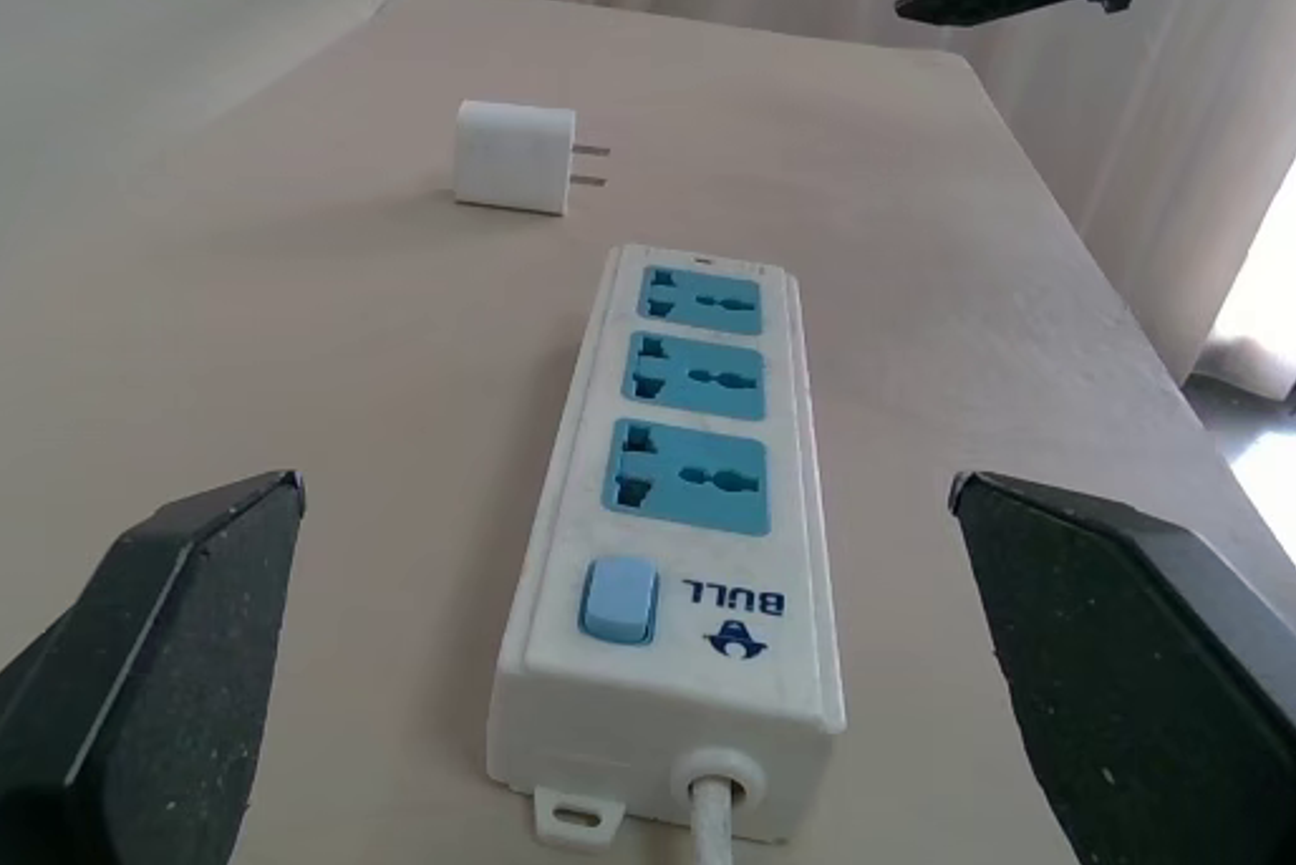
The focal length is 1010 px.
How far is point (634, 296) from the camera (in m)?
0.272
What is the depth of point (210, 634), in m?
0.078
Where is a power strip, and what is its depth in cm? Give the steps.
Location: (679, 540)
Endpoints: (530, 545), (825, 545)
Apparent size = 825 - 530 = 295 px
Real size ≈ 5.6 cm
Depth = focal length · real size / apparent size = 1010 · 5.6 / 295 = 19.2 cm
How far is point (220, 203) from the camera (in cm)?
38.9
